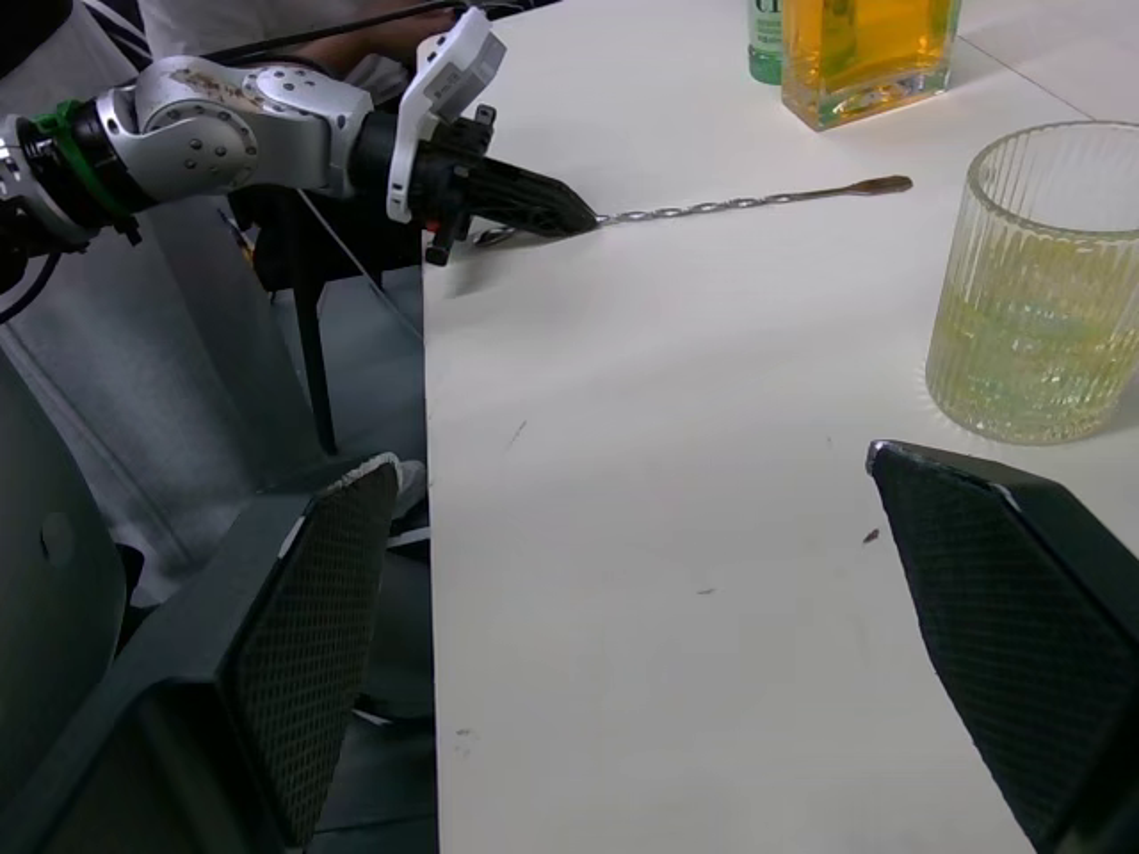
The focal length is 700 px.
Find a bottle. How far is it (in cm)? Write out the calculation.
Position in the image: (860, 57)
Edges: (785, 64), (949, 64)
Size in pixels = 949 − 785 = 164 px
Actual size ≈ 10.0 cm
Distance from the camera = focal length × actual size ÷ size in pixels = 700 × 10.0 ÷ 164 = 42.7 cm
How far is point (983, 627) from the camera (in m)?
0.078
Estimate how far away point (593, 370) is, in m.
0.340
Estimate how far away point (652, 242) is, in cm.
39.8
